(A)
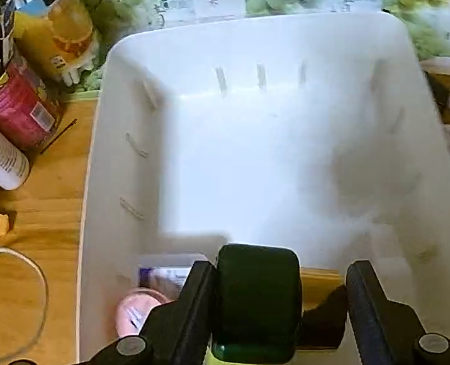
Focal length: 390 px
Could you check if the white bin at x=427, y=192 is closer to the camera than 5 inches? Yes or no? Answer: No
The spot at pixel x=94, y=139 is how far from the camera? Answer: 10.2 inches
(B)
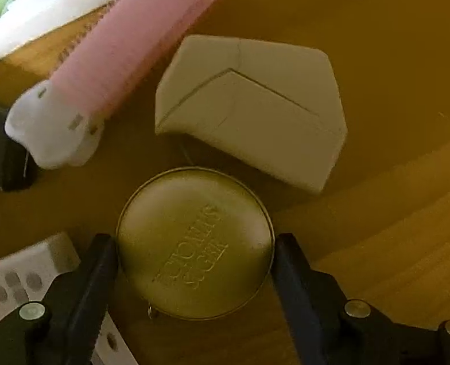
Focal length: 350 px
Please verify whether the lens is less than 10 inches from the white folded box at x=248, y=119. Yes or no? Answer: Yes
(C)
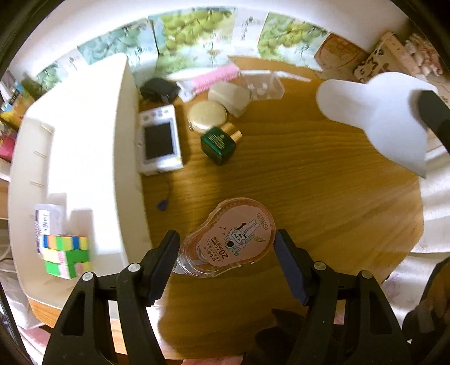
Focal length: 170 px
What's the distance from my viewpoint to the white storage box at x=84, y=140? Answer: 8.2 inches
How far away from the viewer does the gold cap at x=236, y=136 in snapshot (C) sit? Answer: 7.9 inches
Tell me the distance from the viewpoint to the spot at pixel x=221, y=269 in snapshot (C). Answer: 4.1 inches
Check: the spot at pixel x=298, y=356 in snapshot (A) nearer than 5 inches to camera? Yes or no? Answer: No
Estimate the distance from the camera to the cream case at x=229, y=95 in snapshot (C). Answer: 8.7 inches
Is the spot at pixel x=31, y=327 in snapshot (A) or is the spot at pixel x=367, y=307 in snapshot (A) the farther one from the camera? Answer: The spot at pixel x=31, y=327 in snapshot (A)
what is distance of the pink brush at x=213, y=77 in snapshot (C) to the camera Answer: 9.0 inches
